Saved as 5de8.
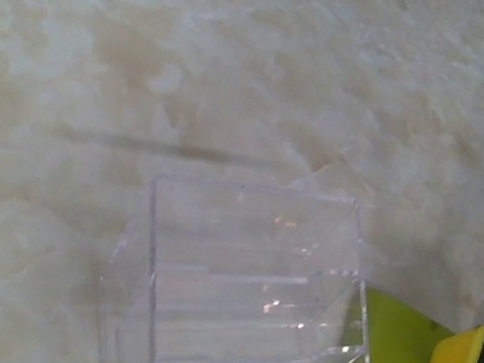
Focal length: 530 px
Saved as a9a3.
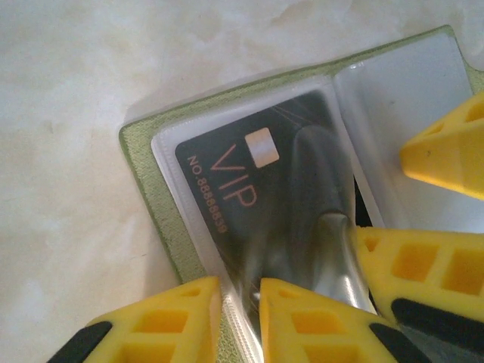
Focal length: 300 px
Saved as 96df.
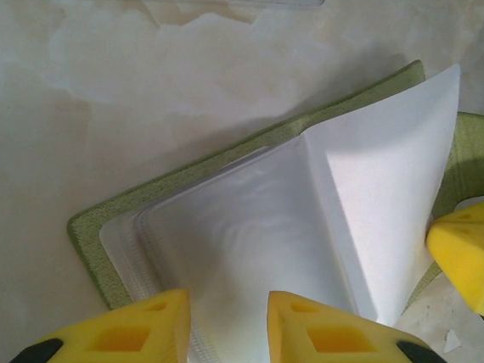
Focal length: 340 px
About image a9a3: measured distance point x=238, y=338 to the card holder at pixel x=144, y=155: 0.065m
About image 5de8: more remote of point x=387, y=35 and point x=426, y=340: point x=387, y=35
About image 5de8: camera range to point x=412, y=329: 0.292m
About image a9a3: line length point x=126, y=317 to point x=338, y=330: 0.047m
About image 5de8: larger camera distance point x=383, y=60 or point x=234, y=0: point x=383, y=60
